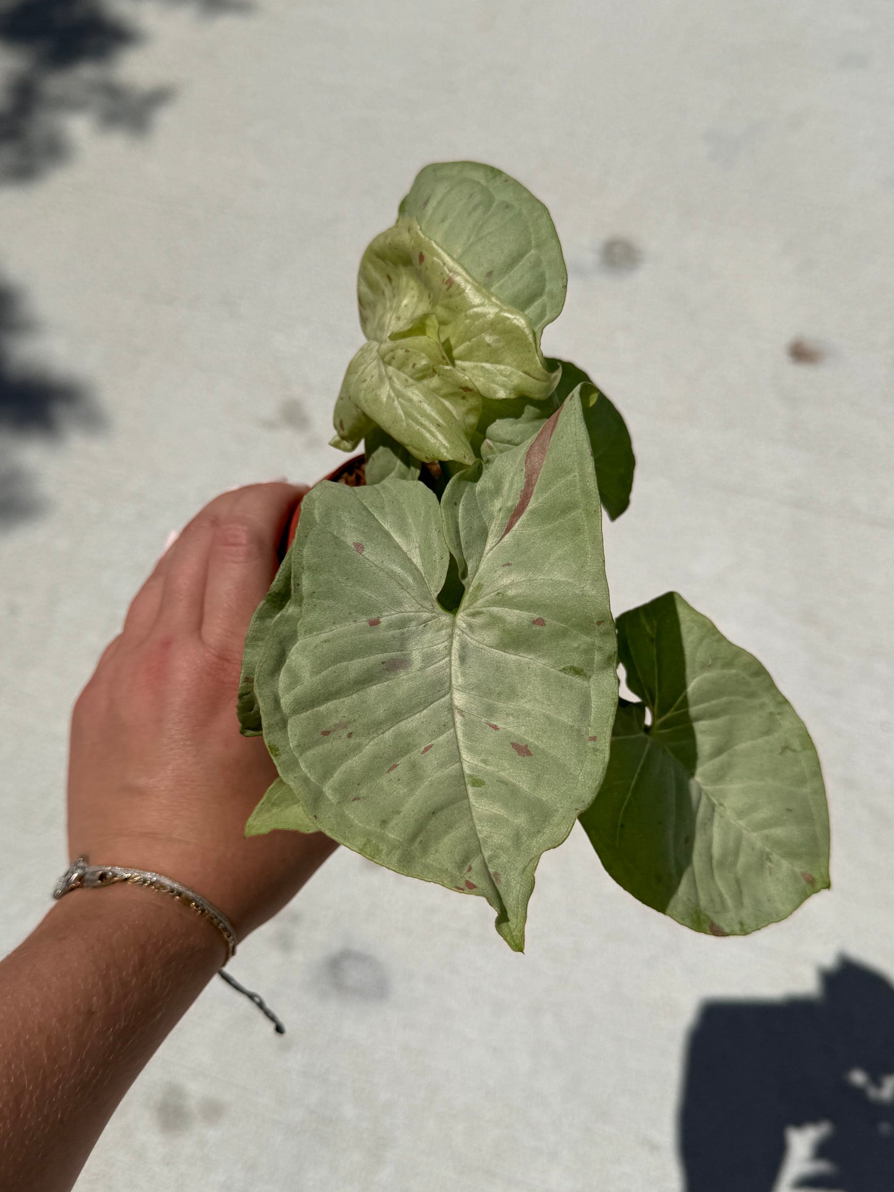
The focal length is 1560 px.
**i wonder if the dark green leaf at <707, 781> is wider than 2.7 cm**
yes

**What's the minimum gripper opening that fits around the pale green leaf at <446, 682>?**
7.5 cm

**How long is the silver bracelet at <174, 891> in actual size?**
7.2 cm

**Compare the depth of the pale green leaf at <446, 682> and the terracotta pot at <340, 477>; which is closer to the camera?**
the pale green leaf

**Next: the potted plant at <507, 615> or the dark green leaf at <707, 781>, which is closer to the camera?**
the potted plant

